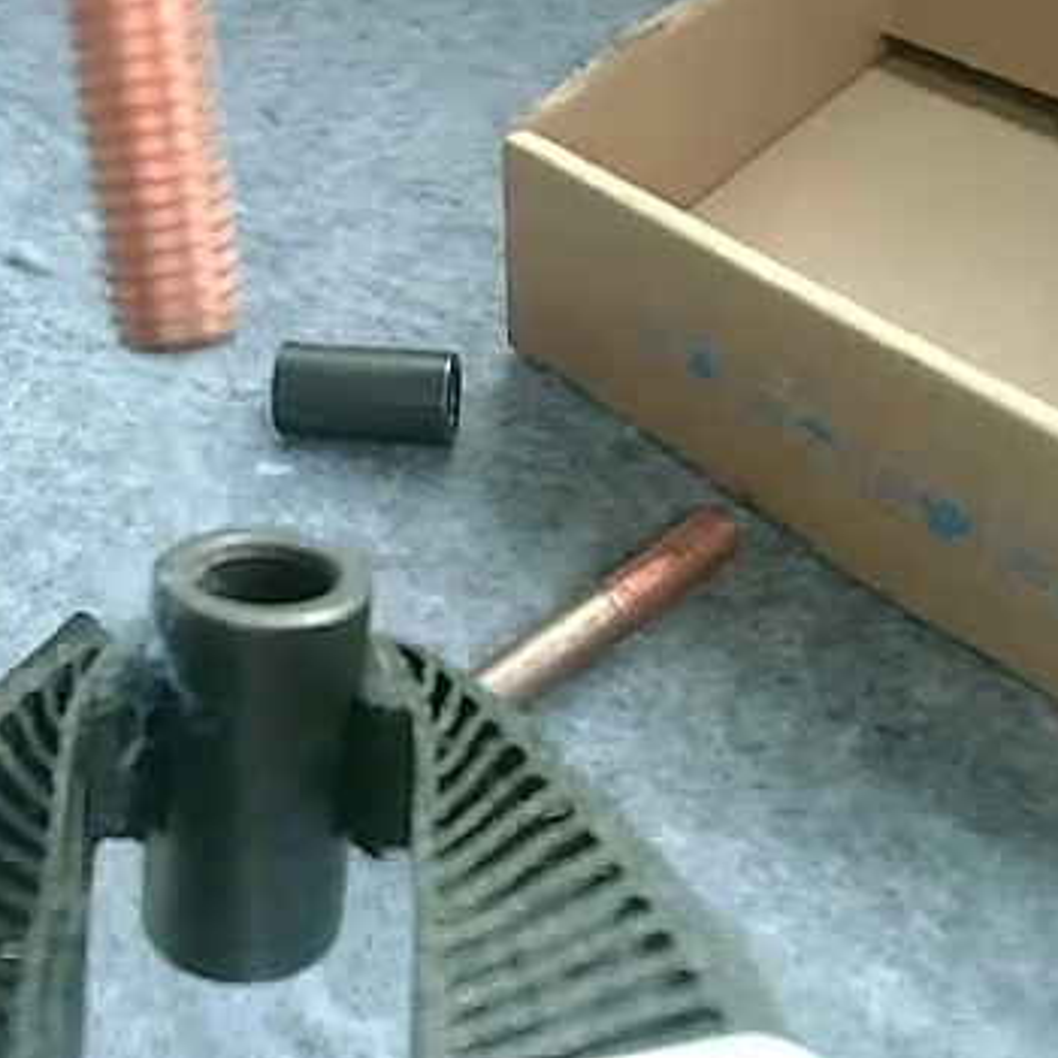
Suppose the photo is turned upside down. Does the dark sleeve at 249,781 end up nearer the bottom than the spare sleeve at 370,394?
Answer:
no
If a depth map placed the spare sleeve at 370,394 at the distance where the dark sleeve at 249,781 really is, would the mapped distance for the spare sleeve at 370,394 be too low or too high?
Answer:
too low
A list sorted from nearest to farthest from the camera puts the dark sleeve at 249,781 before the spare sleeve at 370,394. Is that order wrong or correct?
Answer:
correct
